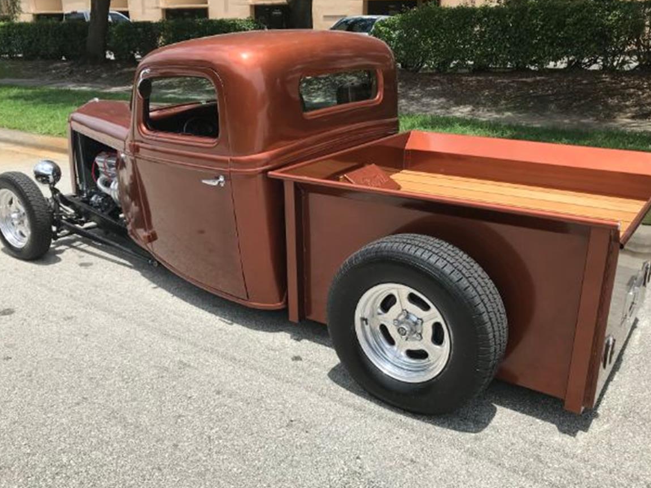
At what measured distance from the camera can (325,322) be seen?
352 centimetres

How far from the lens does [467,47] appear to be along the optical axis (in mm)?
13045

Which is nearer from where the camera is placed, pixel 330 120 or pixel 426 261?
pixel 426 261

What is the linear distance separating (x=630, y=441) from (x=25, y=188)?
14.6 ft

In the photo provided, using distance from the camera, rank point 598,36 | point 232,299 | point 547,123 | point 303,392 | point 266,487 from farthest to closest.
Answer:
point 598,36 → point 547,123 → point 232,299 → point 303,392 → point 266,487

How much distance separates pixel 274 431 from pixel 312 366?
62cm

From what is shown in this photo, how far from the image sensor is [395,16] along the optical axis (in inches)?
559

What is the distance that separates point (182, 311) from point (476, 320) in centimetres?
224

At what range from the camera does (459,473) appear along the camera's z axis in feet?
8.74

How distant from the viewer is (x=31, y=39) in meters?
21.7

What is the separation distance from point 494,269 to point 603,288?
1.47 ft

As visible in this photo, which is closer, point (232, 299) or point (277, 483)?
point (277, 483)

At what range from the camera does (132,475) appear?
2670 mm

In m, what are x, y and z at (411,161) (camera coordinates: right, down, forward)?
(0.59, -0.57, 4.46)

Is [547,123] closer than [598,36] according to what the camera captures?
Yes

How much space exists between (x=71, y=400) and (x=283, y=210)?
4.85ft

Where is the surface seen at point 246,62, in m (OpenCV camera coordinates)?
(-0.42, -0.96, 3.39)

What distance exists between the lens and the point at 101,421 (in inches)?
120

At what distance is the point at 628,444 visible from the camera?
2.82 metres

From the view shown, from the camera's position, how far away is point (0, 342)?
3.84 meters

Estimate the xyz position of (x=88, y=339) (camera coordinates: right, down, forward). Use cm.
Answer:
(-144, 58, 387)

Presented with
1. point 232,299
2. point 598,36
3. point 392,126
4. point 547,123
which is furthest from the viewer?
point 598,36

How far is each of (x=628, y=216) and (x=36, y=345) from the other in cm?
341
